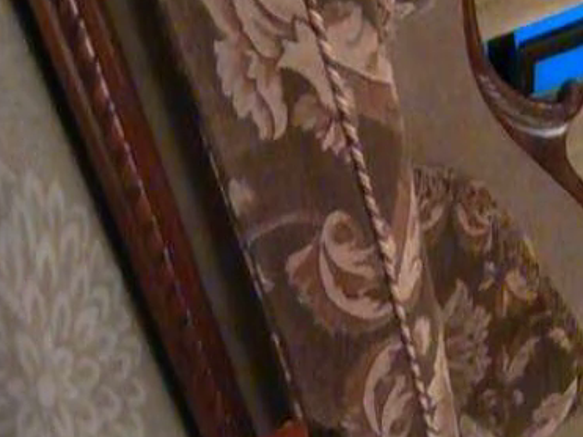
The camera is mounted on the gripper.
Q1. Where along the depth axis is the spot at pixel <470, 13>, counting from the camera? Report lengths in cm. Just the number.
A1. 145.7

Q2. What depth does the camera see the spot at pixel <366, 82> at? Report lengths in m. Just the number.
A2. 0.584

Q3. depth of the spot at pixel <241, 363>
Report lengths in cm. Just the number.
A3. 78.8

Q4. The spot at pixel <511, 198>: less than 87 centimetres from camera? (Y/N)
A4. N

